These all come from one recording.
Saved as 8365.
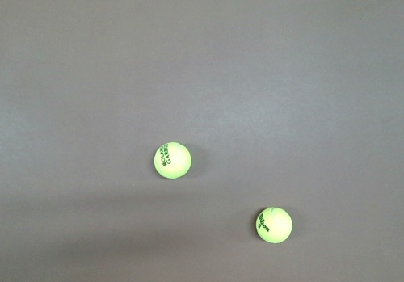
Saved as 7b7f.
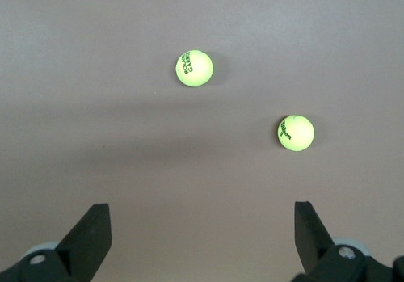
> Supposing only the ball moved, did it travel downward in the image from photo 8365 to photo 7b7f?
no
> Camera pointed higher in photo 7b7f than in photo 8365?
no
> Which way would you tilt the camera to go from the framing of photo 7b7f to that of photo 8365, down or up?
up
